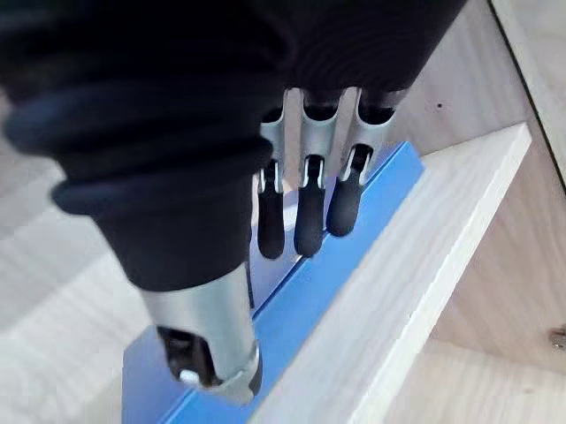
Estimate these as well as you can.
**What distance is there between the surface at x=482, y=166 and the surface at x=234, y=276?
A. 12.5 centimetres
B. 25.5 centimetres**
B. 25.5 centimetres

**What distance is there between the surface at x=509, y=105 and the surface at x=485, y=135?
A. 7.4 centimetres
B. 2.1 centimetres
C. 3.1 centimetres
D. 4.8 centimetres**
C. 3.1 centimetres

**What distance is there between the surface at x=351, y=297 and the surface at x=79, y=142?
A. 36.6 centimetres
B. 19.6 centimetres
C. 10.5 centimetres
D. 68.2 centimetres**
B. 19.6 centimetres

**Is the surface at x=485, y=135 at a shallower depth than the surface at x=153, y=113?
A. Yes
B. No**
B. No

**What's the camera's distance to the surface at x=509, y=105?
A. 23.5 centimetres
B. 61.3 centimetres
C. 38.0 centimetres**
A. 23.5 centimetres

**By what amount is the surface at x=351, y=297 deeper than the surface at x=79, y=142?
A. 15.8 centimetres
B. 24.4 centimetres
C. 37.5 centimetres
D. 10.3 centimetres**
A. 15.8 centimetres

